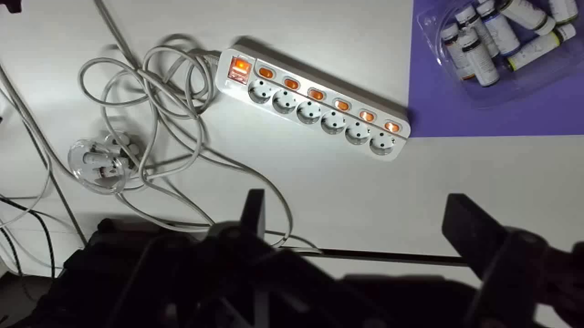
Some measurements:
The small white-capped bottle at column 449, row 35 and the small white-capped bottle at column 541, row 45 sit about 4.3 inches from each other.
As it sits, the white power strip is 1.5 inches tall.
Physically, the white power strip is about 12.4 inches in length.
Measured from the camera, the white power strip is 20.5 inches away.
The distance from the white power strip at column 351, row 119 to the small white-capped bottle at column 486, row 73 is 7.5 inches.
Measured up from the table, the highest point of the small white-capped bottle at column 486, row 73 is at 1.8 inches.
